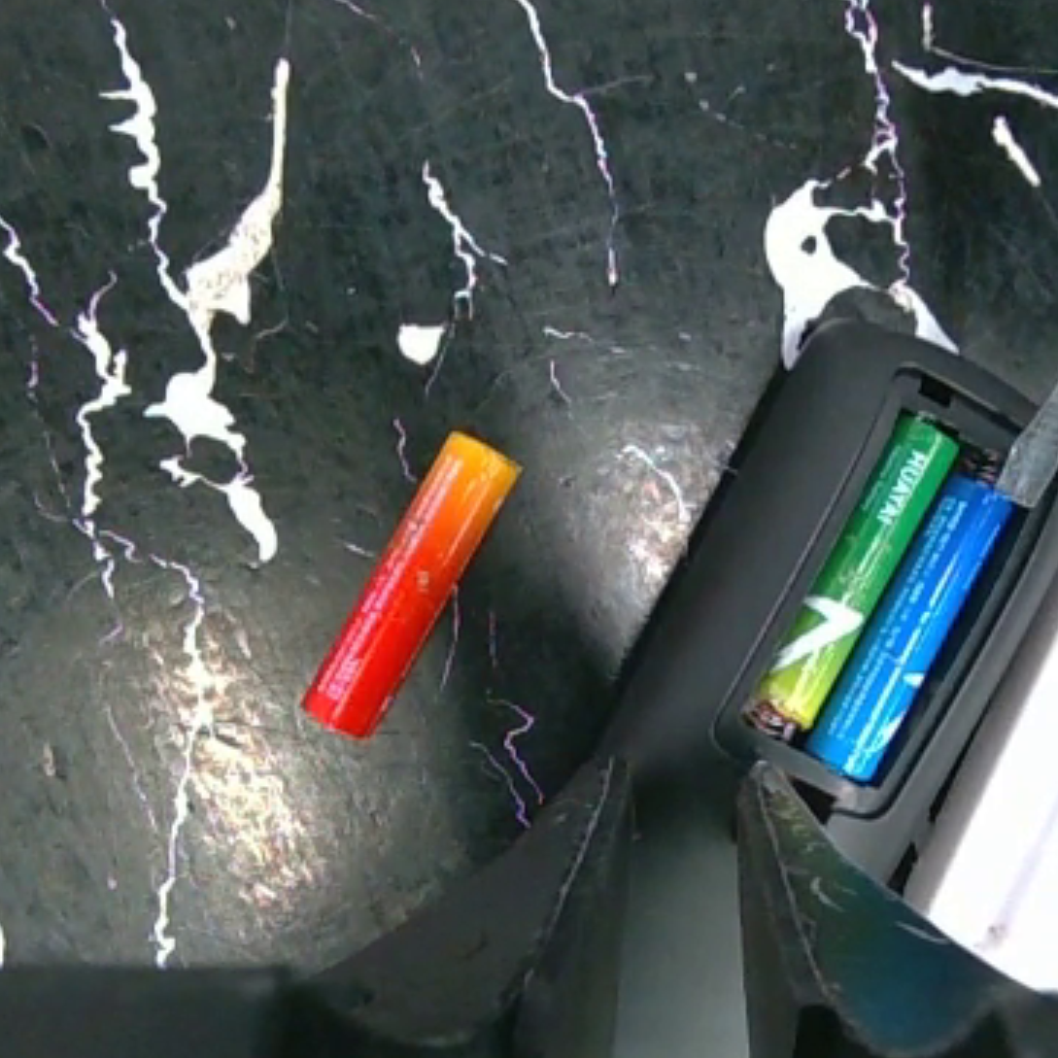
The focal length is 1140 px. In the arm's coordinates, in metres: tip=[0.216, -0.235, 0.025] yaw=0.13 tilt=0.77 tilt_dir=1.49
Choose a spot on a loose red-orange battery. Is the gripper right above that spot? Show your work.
Loose red-orange battery: at (406, 622)
Going straight down, the gripper lands at: (680, 793)
Gap right in the picture ≈ -0.035 m
Gap up in the picture ≈ 0.022 m
Picture right, in the arm's axes = (cos(yaw), sin(yaw)) = (cos(0.13), sin(0.13)) = (0.992, 0.130)
Picture up, in the arm's axes = (-sin(yaw), cos(yaw)) = (-0.130, 0.992)
Move = gap right × picture right + gap up × picture up = -0.035 × (0.992, 0.130) + 0.022 × (-0.130, 0.992) = (-0.038, 0.017) m
Target = tip + move = (0.216, -0.235) + (-0.038, 0.017) = (0.178, -0.218) m
Length of the move = √((-0.038)² + 0.017²) = 0.042 m
Lined up (within 0.02 m)? 0.042 ≥ 0.02, so no
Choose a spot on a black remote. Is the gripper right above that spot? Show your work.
Black remote: at (718, 607)
Going straight down, the gripper lands at: (680, 793)
Gap right in the picture ≈ 0.005 m
Gap up in the picture ≈ 0.024 m
Picture right, in the arm's axes = (cos(yaw), sin(yaw)) = (cos(0.13), sin(0.13)) = (0.992, 0.130)
Picture up, in the arm's axes = (-sin(yaw), cos(yaw)) = (-0.130, 0.992)
Move = gap right × picture right + gap up × picture up = 0.005 × (0.992, 0.130) + 0.024 × (-0.130, 0.992) = (0.002, 0.024) m
Target = tip + move = (0.216, -0.235) + (0.002, 0.024) = (0.218, -0.211) m
Length of the move = √(0.002² + 0.024²) = 0.024 m
Lined up (within 0.02 m)? 0.024 ≥ 0.02, so no
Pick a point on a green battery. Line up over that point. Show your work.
Green battery: at (861, 563)
Going straight down, the gripper lands at: (680, 793)
Gap right in the picture ≈ 0.023 m
Gap up in the picture ≈ 0.030 m
Picture right, in the arm's axes = (cos(yaw), sin(yaw)) = (cos(0.13), sin(0.13)) = (0.992, 0.130)
Picture up, in the arm's axes = (-sin(yaw), cos(yaw)) = (-0.130, 0.992)
Move = gap right × picture right + gap up × picture up = 0.023 × (0.992, 0.130) + 0.030 × (-0.130, 0.992) = (0.019, 0.033) m
Target = tip + move = (0.216, -0.235) + (0.019, 0.033) = (0.235, -0.202) m
Length of the move = √(0.019² + 0.033²) = 0.038 m
Lined up before the move (within 0.02 m)? 0.038 ≥ 0.02, so no
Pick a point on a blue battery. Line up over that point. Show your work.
Blue battery: at (919, 622)
Going straight down, the gripper lands at: (680, 793)
Gap right in the picture ≈ 0.031 m
Gap up in the picture ≈ 0.022 m
Picture right, in the arm's axes = (cos(yaw), sin(yaw)) = (cos(0.13), sin(0.13)) = (0.992, 0.130)
Picture up, in the arm's axes = (-sin(yaw), cos(yaw)) = (-0.130, 0.992)
Move = gap right × picture right + gap up × picture up = 0.031 × (0.992, 0.130) + 0.022 × (-0.130, 0.992) = (0.028, 0.026) m
Target = tip + move = (0.216, -0.235) + (0.028, 0.026) = (0.244, -0.209) m
Length of the move = √(0.028² + 0.026²) = 0.038 m
Lined up before the move (within 0.02 m)? 0.038 ≥ 0.02, so no
